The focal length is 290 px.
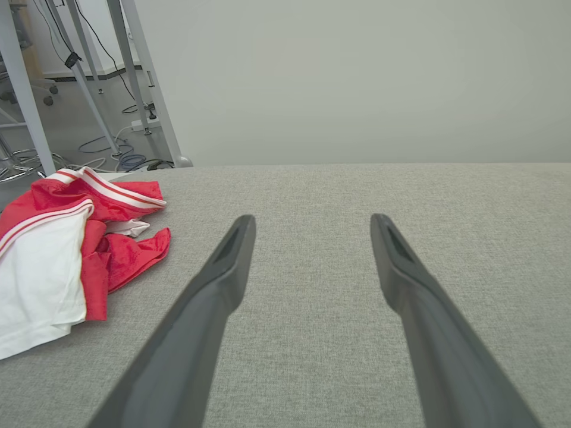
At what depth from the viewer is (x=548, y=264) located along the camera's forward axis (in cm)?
25.5

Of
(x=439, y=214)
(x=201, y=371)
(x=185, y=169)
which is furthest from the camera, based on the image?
(x=185, y=169)

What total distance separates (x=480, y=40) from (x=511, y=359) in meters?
0.553

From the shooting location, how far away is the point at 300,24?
531 millimetres

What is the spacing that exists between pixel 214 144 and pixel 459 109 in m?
0.566

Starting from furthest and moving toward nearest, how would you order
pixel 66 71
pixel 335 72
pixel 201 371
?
1. pixel 66 71
2. pixel 335 72
3. pixel 201 371

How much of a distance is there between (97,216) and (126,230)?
0.036m

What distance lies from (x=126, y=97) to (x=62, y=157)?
39.10 inches

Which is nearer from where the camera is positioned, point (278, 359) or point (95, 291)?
point (278, 359)

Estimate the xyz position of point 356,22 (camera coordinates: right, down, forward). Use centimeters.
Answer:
(13.1, -35.5, 51.3)

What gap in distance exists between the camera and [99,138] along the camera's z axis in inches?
61.66

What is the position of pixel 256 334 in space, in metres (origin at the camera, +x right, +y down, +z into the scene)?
(-0.023, 0.096, 0.234)

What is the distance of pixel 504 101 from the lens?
0.551 m

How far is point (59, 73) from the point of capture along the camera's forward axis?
2.586 m

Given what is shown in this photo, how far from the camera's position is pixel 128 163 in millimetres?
1315

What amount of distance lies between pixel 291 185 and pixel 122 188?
0.208m

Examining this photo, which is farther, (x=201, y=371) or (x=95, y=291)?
(x=95, y=291)

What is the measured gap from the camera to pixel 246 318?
24.5 centimetres

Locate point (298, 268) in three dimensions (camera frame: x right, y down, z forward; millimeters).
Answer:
(12, 52, 280)

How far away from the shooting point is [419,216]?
0.325 meters

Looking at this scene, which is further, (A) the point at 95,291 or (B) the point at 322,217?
(B) the point at 322,217

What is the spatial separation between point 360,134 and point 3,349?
0.642 m

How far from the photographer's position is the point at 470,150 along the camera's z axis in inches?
24.70
